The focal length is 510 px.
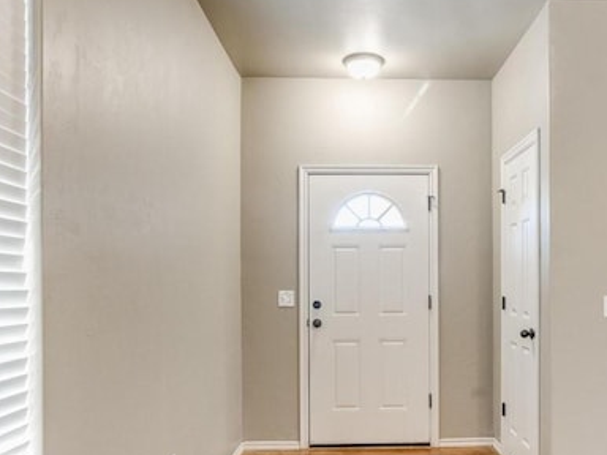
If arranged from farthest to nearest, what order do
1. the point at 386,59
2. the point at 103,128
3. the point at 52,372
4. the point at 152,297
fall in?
the point at 386,59, the point at 152,297, the point at 103,128, the point at 52,372

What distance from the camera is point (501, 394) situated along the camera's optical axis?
328 centimetres

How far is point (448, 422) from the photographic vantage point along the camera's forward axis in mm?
3462

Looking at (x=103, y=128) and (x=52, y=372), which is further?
(x=103, y=128)

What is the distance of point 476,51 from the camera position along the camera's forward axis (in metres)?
3.27

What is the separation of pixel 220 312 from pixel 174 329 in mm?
773

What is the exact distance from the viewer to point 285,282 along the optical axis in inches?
143

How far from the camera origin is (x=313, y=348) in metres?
3.56

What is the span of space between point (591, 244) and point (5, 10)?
2.55 metres

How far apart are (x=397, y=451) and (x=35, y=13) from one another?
316 cm

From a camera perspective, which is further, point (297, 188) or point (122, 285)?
point (297, 188)

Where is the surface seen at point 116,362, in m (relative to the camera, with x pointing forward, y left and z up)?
(1.74, 0.63, -0.46)

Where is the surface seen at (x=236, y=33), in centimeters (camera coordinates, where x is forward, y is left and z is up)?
(314, 38, 110)

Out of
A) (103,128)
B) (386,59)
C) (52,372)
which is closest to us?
(52,372)

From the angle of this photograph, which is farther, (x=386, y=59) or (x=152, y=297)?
(x=386, y=59)

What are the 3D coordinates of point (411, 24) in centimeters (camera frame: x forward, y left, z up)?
(296, -61, 112)

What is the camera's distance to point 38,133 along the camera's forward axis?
4.67 ft

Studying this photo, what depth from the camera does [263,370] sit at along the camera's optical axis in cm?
357

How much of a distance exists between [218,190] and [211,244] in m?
0.39

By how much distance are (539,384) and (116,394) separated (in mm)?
2116

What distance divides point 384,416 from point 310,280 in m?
1.11

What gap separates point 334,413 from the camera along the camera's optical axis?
11.5 feet

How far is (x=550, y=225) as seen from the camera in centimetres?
255
